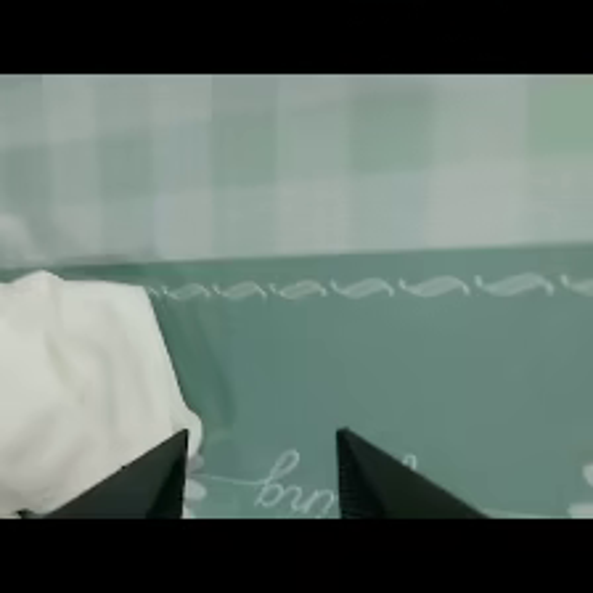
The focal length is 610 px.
Input: How far apart are the spot at pixel (109, 252) and the spot at pixel (199, 136) in real space, point to point? [metres]
Output: Straight line: 0.097 m.
Input: What's the distance from my viewpoint to the spot at pixel (284, 419)? [metres]
Output: It's 0.352 m away.
Input: From the camera, how far is the spot at pixel (109, 252)? [metres]
Output: I'd say 0.389 m.
Input: does the spot at pixel (123, 154) exceed 0.2 m in distance from the camera
Answer yes or no.
Output: yes
Input: Estimate how far from the lens the spot at pixel (509, 493) is. [metres]
Output: Roughly 0.301 m from the viewpoint.
